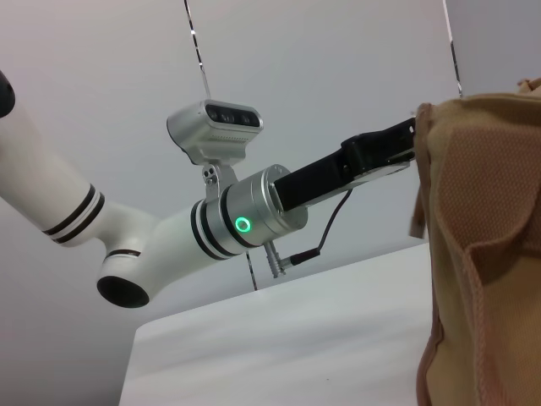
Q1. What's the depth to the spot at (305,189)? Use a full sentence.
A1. The range from the camera to the spot at (305,189) is 418 mm.

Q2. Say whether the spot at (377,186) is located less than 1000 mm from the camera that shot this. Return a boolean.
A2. true

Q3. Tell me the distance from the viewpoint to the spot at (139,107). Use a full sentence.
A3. The camera depth at the spot at (139,107) is 776 mm.

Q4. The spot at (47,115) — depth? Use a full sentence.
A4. Relative to the camera, the spot at (47,115) sits at a depth of 755 mm.

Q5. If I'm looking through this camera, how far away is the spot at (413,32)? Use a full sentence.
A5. The distance between the lens and the spot at (413,32) is 827 mm.

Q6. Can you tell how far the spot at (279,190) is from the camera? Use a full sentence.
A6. The camera depth at the spot at (279,190) is 428 mm.

